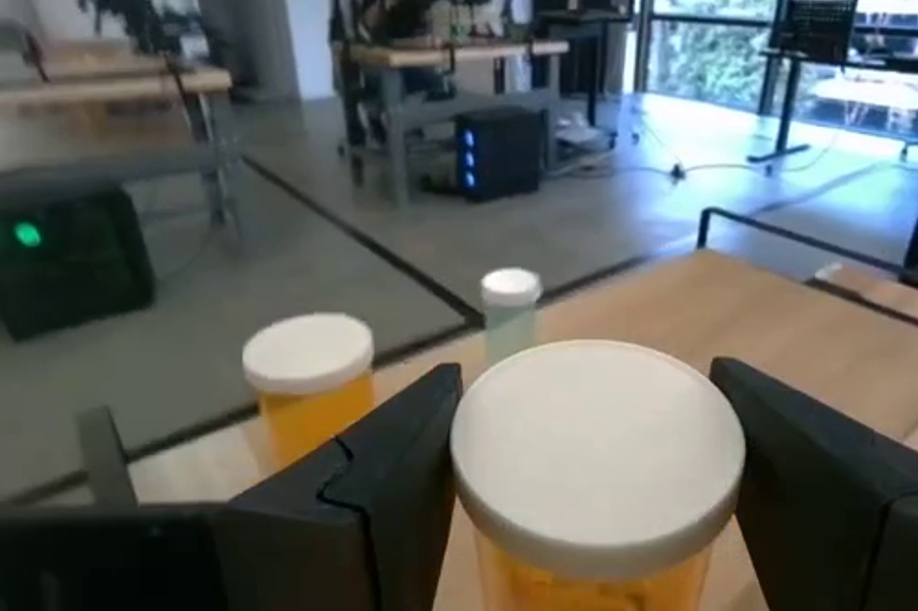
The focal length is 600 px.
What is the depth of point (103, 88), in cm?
221.9
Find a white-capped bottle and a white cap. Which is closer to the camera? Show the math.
White-capped bottle: at (511, 287), depth ≈ 27.5 cm
White cap: at (601, 443), depth ≈ 8.9 cm
Comparison: 8.9 < 27.5
Answer: white cap
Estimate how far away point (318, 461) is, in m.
0.069
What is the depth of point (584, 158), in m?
4.124
